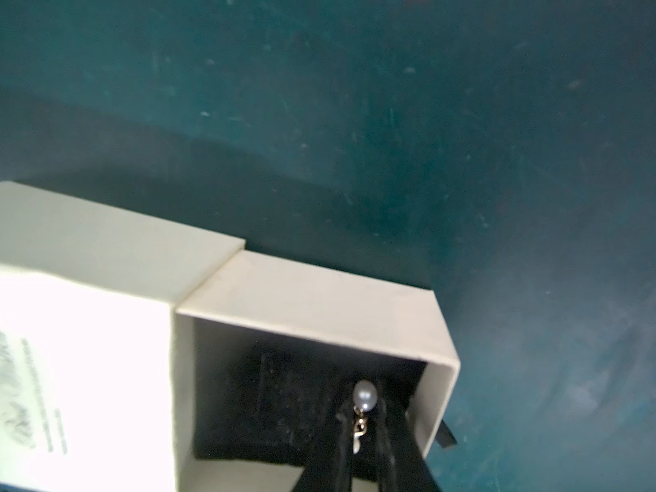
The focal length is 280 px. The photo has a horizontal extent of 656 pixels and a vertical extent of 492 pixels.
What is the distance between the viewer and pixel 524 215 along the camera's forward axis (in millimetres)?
82

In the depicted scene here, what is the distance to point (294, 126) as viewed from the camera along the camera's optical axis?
84 mm

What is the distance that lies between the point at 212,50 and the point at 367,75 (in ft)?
0.15

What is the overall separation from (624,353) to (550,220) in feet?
0.20

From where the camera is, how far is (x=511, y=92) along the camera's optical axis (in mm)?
72

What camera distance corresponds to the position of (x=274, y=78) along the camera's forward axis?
8.1 centimetres

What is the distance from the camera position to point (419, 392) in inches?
3.40

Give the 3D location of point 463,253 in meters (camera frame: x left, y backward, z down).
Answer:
(-0.046, -0.090, 0.002)

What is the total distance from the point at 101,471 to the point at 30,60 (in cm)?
11.3

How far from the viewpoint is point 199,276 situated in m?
0.07

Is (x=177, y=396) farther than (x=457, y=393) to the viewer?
No

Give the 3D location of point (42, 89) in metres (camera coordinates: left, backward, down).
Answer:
(0.086, -0.093, -0.044)

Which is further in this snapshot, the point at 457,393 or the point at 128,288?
the point at 457,393

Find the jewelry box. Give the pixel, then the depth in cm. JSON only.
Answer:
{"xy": [86, 340], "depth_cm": 7.1}

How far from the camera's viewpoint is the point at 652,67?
64 mm

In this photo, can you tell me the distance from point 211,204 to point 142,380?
0.05 metres

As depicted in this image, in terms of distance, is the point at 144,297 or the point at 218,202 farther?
the point at 218,202

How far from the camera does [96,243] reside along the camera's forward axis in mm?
80
